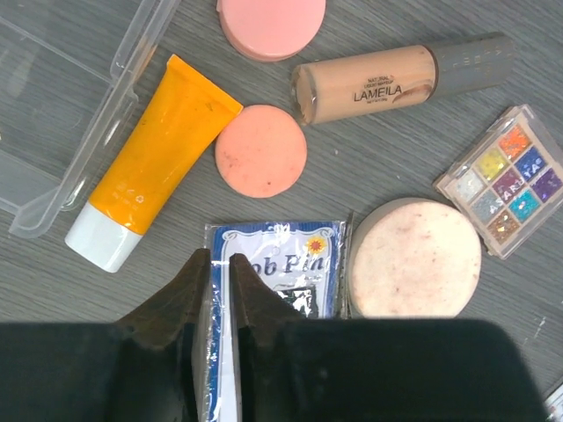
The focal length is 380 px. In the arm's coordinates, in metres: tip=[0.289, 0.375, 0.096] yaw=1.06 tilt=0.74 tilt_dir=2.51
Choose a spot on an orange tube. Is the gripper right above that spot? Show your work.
Orange tube: at (190, 110)
Spot straight below the gripper: (205, 226)
Error right in the image ≈ -0.009 m
Error up in the image ≈ 0.066 m
Image right, in the arm's axes = (cos(yaw), sin(yaw)) = (cos(1.06), sin(1.06)) = (0.489, 0.872)
Image up, in the arm's axes = (-sin(yaw), cos(yaw)) = (-0.872, 0.489)
Move = error right · image right + error up · image up = -0.009 · (0.489, 0.872) + 0.066 · (-0.872, 0.489) = (-0.062, 0.024) m
Target = tip + move = (0.289, 0.375) + (-0.062, 0.024) = (0.227, 0.399) m
Distance to move = √((-0.062)² + 0.024²) = 0.066 m
Lined up (within 0.02 m)? 0.066 ≥ 0.02, so no
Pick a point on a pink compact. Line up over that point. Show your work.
Pink compact: at (270, 26)
Spot straight below the gripper: (205, 226)
Error right in the image ≈ 0.033 m
Error up in the image ≈ 0.108 m
Image right, in the arm's axes = (cos(yaw), sin(yaw)) = (cos(1.06), sin(1.06)) = (0.489, 0.872)
Image up, in the arm's axes = (-sin(yaw), cos(yaw)) = (-0.872, 0.489)
Move = error right · image right + error up · image up = 0.033 · (0.489, 0.872) + 0.108 · (-0.872, 0.489) = (-0.078, 0.082) m
Target = tip + move = (0.289, 0.375) + (-0.078, 0.082) = (0.211, 0.457) m
Distance to move = √((-0.078)² + 0.082²) = 0.113 m
Lined up already (within 0.02 m)? 0.113 ≥ 0.02, so no
